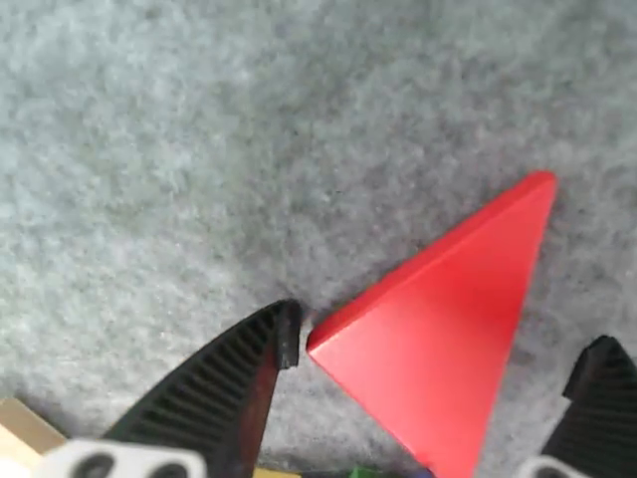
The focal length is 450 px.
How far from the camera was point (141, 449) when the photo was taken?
7.3 cm

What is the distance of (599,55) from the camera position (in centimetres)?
8.2

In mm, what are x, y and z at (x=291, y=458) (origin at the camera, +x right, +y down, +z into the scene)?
(-7, 65, 132)

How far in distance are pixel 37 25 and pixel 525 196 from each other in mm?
99

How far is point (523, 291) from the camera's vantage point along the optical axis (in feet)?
0.308

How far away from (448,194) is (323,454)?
0.275 ft

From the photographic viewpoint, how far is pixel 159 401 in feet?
0.277

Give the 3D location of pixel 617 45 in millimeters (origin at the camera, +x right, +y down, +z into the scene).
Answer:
(55, -34, 81)

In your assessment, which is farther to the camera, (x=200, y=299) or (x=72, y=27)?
(x=200, y=299)

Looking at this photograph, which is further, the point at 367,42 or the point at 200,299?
the point at 200,299

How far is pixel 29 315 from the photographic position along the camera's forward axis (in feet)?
0.385

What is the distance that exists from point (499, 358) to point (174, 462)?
0.070 meters

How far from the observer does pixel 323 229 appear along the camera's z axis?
0.101 m

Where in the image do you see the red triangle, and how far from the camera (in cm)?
[448, 369], 10.4 cm

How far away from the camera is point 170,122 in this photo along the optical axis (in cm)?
9.4

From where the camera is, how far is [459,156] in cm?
9.2

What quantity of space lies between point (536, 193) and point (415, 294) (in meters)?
0.031

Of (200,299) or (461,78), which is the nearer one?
(461,78)
